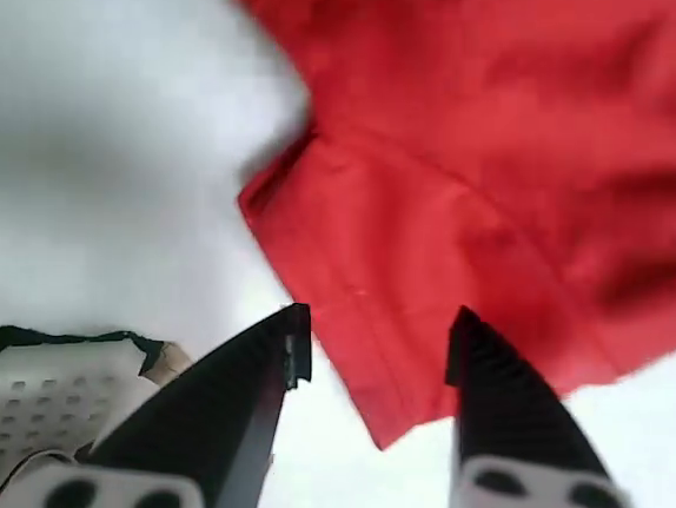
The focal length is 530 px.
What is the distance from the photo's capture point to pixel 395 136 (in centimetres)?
16.3

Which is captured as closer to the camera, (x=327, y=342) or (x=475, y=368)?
(x=475, y=368)

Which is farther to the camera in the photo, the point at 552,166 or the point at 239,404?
the point at 552,166

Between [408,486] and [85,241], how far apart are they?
16.1cm

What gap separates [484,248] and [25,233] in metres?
0.153

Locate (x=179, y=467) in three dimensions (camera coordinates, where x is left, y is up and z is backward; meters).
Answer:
(0.024, -0.032, -0.081)

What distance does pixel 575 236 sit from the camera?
179mm

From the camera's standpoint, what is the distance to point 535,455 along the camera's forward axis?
0.275ft

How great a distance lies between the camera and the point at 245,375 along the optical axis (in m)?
0.106

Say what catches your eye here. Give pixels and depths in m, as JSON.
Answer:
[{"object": "red shirt", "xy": [483, 176], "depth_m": 0.170}]

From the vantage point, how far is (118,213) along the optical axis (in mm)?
174

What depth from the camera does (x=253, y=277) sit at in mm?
185

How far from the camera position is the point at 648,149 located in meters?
0.164

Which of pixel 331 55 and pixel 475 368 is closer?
pixel 475 368

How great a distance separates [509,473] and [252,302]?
0.125 m

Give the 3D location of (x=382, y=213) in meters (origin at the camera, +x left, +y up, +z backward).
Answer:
(-0.014, 0.013, -0.173)

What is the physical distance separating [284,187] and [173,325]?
68mm

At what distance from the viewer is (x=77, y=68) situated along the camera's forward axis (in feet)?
0.505
